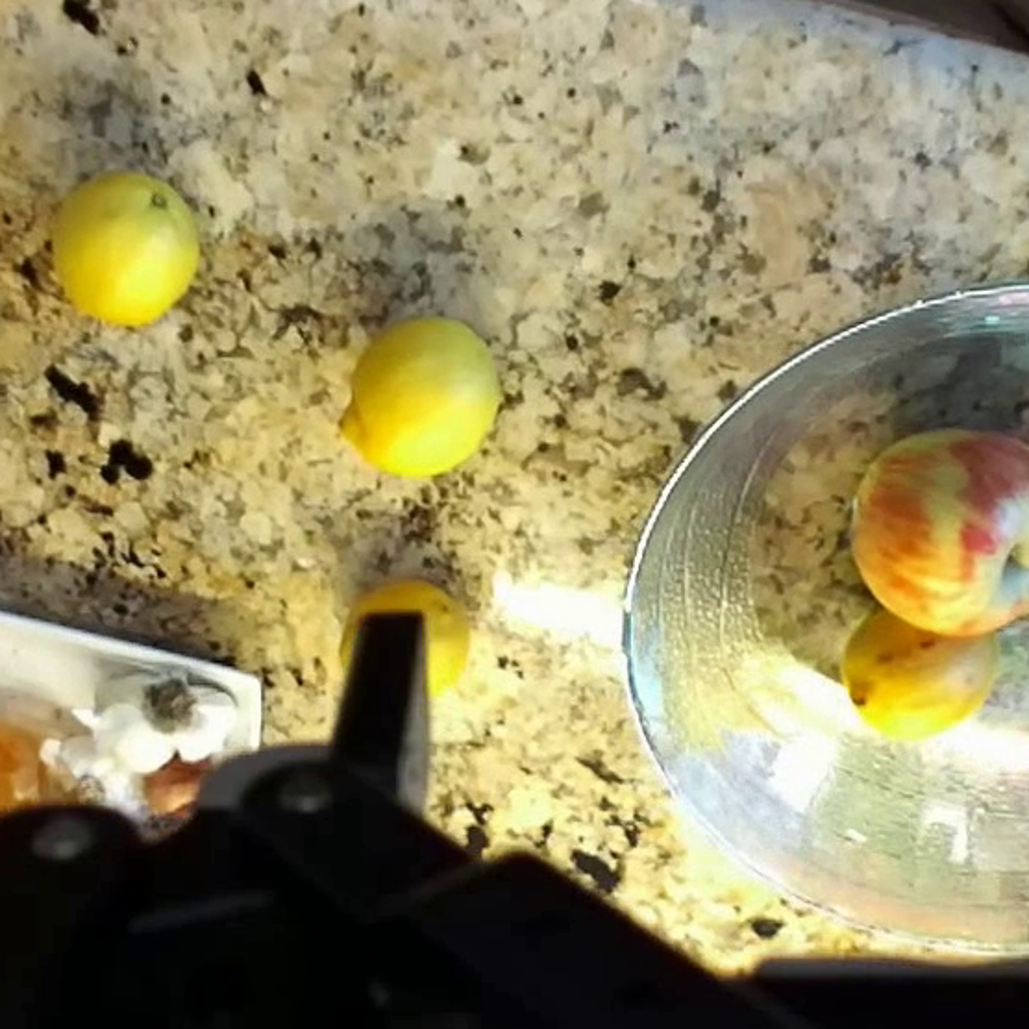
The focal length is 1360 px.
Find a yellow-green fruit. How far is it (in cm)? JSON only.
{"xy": [922, 676], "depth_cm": 56.1}
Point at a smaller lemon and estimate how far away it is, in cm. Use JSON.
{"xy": [124, 223], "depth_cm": 54.6}
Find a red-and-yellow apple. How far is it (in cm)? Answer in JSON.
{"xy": [963, 519], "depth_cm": 50.6}
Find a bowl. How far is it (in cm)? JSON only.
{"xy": [989, 837], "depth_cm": 61.5}
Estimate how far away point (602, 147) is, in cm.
54.8
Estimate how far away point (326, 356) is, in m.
0.612
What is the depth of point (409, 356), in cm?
55.2
